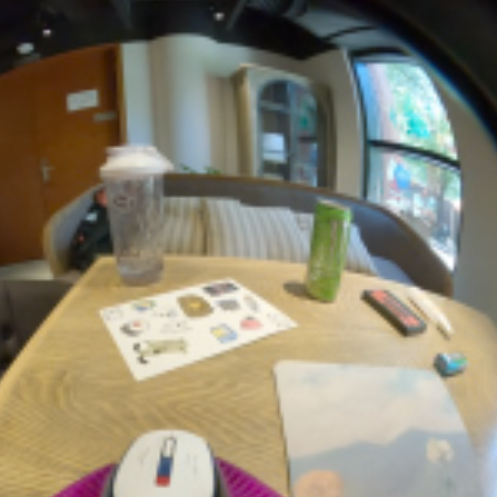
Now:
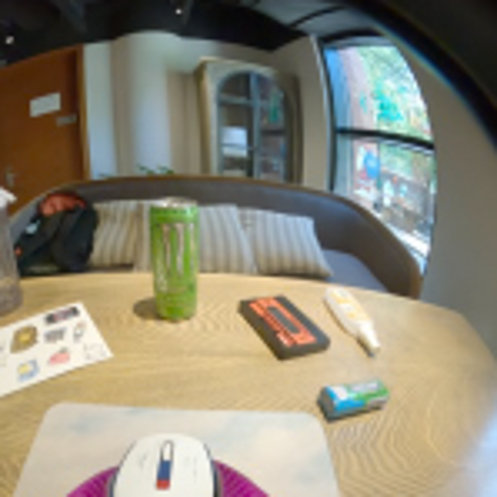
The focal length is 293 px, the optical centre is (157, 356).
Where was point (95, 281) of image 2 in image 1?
[231, 263]
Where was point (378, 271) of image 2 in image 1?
[414, 276]
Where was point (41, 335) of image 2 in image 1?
[213, 303]
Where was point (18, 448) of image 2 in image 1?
[263, 403]
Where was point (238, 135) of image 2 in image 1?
[277, 140]
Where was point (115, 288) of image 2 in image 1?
[254, 270]
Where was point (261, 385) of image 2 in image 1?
[403, 352]
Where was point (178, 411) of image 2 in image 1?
[369, 367]
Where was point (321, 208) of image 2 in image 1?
[364, 216]
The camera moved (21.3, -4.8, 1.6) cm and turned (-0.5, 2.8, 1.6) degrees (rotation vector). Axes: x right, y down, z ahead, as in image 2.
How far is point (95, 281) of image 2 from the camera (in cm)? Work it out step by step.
Same point in image 1: (231, 263)
Lens distortion: too large to triangulate
Estimated depth: about 50.3 cm
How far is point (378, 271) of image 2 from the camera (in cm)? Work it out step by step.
Same point in image 1: (414, 276)
Lens distortion: too large to triangulate
Estimated depth: about 96.3 cm
